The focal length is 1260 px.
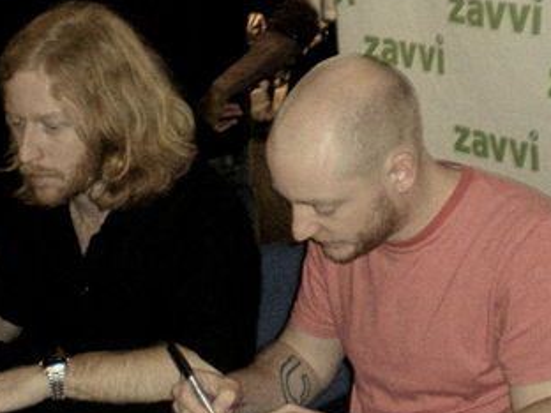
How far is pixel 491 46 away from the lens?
385 cm

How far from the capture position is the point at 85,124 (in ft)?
8.75

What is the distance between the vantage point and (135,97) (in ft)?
8.99

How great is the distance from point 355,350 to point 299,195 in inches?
14.5

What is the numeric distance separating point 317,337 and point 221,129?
5.31 feet

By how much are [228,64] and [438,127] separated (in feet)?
2.32

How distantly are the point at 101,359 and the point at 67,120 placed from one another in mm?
553

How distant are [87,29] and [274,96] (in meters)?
5.03

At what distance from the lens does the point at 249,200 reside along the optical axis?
4434 mm

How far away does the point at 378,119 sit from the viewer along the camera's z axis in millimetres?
2242

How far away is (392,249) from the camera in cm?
234

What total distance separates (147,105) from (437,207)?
75cm

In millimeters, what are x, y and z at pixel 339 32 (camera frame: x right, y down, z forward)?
(224, -596, 4392)

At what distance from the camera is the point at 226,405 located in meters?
2.17

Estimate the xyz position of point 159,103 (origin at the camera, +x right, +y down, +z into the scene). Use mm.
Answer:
(-250, -222, 2785)

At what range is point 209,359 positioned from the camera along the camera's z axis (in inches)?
98.6

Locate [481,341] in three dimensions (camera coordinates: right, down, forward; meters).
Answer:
(0.37, 0.24, 2.25)

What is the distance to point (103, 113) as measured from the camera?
2677 millimetres
